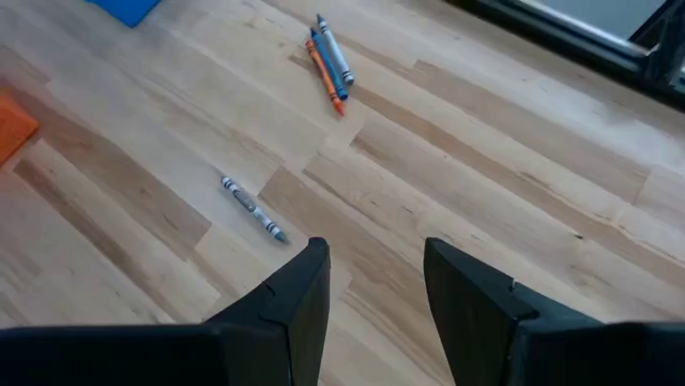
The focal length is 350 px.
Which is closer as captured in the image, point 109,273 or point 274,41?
point 109,273

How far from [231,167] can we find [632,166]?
1.192 feet

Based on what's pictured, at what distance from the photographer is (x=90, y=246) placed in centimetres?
33.8

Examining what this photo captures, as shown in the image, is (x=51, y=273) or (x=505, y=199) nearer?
(x=505, y=199)

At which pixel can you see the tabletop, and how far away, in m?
(503,183), 0.305 m

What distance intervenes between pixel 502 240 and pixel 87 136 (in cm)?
43.4

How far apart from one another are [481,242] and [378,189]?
0.100 meters

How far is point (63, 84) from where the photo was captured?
392 mm

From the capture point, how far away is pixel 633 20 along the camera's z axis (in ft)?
1.080

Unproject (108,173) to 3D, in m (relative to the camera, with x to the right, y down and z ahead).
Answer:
(-0.250, -0.021, 0.356)

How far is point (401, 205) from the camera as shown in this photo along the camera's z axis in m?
0.311

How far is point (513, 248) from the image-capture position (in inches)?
11.44

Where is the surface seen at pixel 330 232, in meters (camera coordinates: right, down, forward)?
(-0.017, 0.035, 0.313)

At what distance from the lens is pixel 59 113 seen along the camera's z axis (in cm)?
38.3

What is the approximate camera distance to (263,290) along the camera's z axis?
69 mm

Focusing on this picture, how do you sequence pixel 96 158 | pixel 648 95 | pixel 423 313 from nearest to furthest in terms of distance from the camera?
pixel 423 313 → pixel 648 95 → pixel 96 158

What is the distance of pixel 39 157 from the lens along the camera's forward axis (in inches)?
14.61

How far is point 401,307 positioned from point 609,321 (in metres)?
0.162
